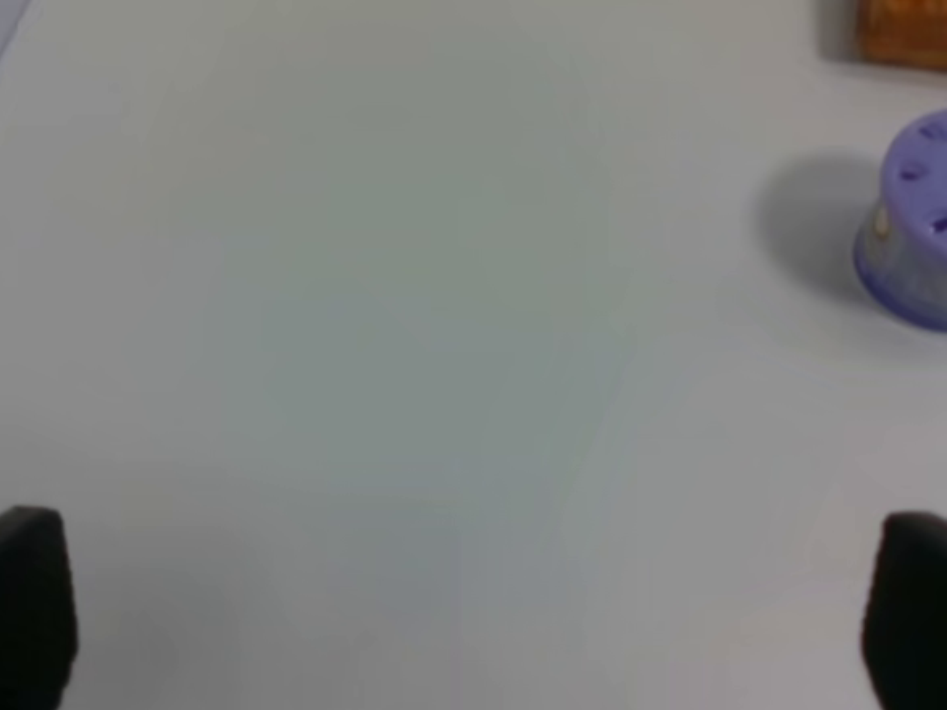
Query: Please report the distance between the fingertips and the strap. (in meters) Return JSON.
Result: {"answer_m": null}
